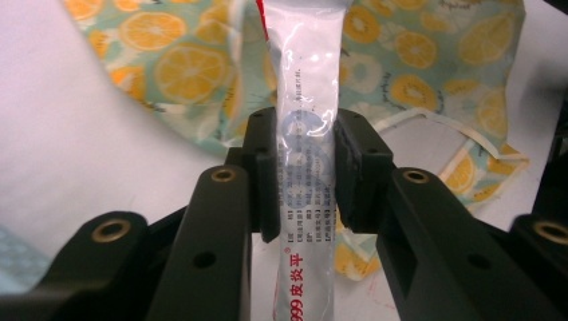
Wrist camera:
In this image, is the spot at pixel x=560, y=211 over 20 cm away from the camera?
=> Yes.
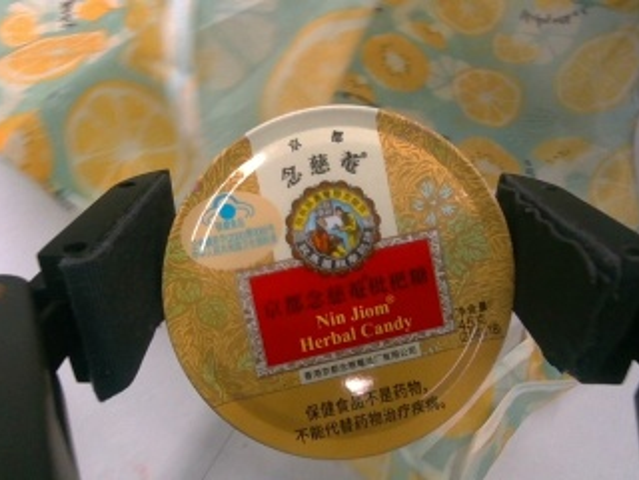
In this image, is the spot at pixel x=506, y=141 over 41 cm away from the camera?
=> No.
